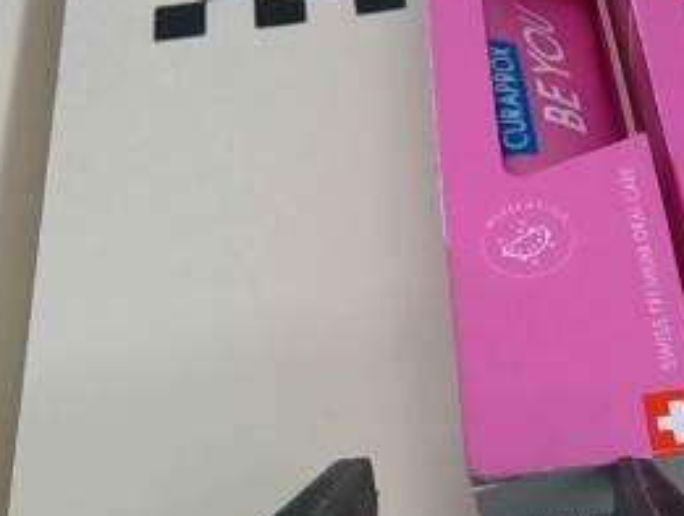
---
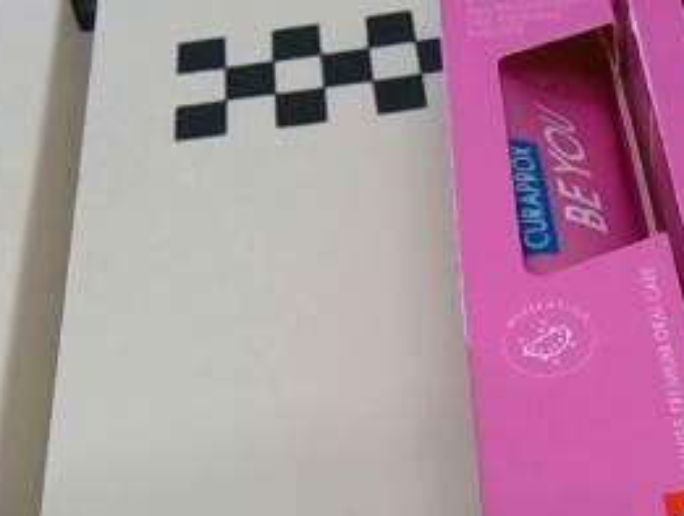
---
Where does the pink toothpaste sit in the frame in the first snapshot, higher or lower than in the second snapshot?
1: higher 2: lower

1

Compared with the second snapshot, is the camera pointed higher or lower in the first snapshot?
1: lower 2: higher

1

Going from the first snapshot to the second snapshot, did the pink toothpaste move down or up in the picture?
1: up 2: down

2

